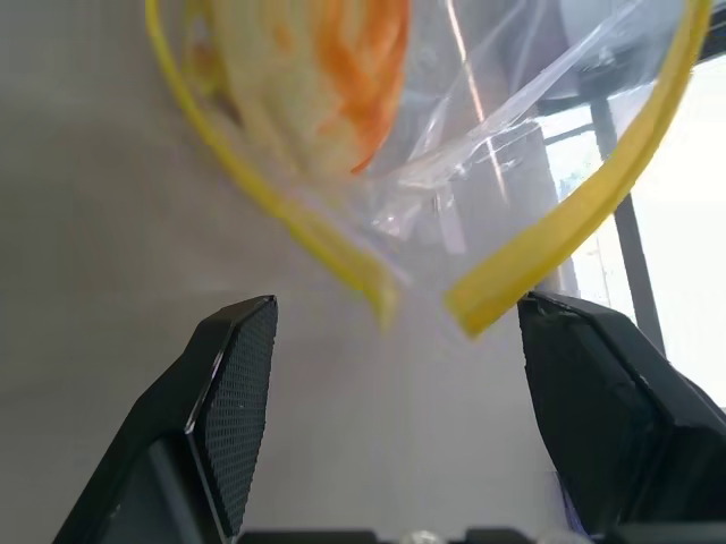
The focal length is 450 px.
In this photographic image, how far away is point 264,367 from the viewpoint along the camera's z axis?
0.093 metres

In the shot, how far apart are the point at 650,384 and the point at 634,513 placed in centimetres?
1.9

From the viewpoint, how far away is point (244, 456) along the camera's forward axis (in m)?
0.077

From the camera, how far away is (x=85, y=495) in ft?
0.180

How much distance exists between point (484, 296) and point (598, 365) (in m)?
0.029

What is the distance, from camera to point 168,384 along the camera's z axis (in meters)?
0.065

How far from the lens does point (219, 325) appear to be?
0.078m

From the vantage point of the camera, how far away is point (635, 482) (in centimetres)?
6.2

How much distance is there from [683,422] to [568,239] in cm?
4.4

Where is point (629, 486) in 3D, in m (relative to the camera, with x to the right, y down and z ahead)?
(0.039, 0.031, 0.063)

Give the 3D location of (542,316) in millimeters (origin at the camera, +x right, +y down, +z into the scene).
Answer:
(35, 9, 84)

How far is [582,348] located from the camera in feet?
0.232

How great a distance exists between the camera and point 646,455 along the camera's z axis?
0.061m

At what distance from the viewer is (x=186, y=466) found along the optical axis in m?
0.060

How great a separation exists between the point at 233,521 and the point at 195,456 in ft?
0.055

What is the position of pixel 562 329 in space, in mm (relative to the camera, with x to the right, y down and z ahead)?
(36, 10, 77)

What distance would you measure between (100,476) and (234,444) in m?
0.021
